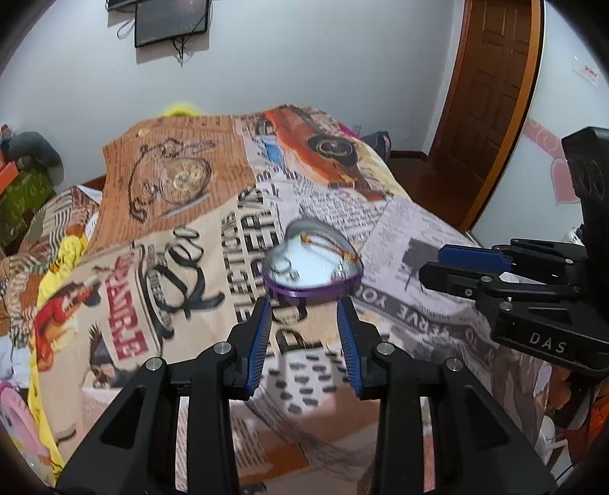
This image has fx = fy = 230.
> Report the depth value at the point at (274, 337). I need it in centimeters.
19.3 centimeters
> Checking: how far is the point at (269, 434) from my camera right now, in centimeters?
12.7 centimeters
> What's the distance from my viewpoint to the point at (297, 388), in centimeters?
16.0 centimeters
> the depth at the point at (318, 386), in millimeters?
162 millimeters
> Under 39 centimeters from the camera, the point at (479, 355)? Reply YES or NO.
YES
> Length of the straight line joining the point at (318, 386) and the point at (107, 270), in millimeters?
342 millimeters
